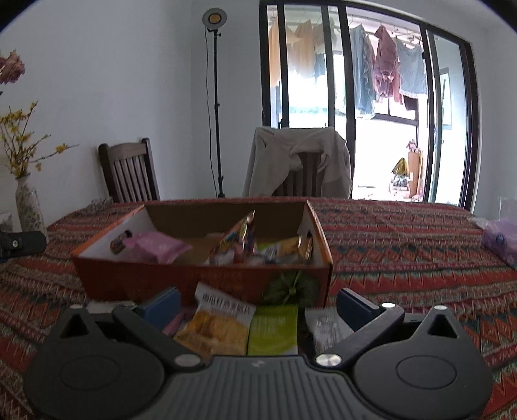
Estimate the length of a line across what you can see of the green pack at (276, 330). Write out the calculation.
Actual span ≈ 4.5 cm
Edges: (249, 330), (297, 330)
Span in the image = 297 − 249 = 48 px
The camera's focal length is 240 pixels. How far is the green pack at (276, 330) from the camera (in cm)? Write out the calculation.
Distance from the camera = focal length × actual span / span in the image = 240 × 4.5 / 48 = 22.5 cm
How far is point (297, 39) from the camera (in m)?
1.88
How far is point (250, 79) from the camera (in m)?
1.68
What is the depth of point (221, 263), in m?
0.28
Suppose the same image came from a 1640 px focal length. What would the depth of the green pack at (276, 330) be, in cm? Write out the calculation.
Distance from the camera = focal length × actual span / span in the image = 1640 × 4.5 / 48 = 153.8 cm
